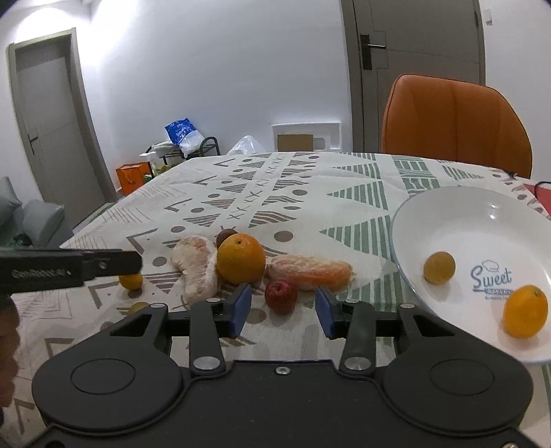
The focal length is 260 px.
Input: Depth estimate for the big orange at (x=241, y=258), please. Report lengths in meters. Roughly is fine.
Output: Looks like 0.20 m.
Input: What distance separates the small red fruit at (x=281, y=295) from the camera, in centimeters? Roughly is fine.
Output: About 18 cm from the camera.
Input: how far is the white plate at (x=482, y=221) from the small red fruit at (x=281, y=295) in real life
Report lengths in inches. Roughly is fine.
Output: About 9 in, straight-line.
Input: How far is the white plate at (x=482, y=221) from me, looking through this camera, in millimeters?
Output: 209 mm.
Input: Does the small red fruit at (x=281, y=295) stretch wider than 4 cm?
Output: No
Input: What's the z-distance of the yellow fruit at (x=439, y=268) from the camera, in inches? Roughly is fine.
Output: Approximately 7 in.
